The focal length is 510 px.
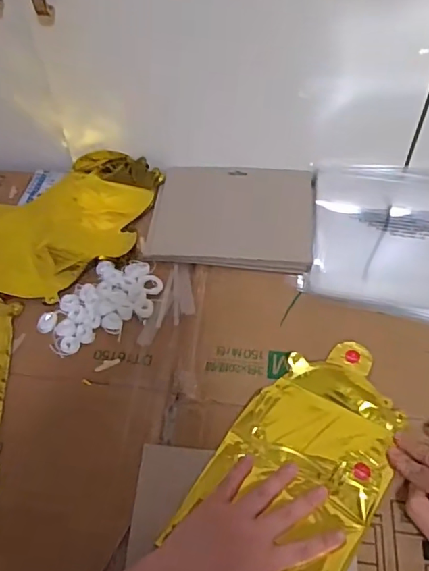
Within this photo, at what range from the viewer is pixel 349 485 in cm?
46.7

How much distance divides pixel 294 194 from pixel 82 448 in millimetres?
407

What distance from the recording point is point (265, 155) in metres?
0.708

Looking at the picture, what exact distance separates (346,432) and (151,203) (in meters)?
0.383

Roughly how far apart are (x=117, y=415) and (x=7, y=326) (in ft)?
0.571

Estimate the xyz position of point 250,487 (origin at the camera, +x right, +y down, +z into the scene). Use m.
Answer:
(0.033, 0.183, 0.465)

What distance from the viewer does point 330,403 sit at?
0.509 m

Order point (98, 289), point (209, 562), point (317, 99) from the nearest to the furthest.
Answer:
point (209, 562) < point (98, 289) < point (317, 99)

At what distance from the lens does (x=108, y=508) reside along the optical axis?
0.456 m

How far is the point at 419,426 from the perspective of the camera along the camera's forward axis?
503 mm

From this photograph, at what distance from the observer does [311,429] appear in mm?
497

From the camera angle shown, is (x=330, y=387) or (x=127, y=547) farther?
(x=330, y=387)

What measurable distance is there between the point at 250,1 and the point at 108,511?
555 mm

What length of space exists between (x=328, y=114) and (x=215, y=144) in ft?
0.495

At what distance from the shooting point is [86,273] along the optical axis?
1.997 ft

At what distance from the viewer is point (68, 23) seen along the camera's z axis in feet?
1.961

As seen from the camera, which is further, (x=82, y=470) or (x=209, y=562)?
(x=82, y=470)

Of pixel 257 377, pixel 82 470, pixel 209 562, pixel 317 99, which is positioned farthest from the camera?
pixel 317 99

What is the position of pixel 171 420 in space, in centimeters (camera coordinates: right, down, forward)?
(-4.3, 13.4, 50.8)

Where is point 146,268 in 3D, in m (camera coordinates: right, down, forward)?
(-0.081, -0.020, 0.616)

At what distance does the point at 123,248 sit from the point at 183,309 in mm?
115

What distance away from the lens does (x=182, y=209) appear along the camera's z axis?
672 mm
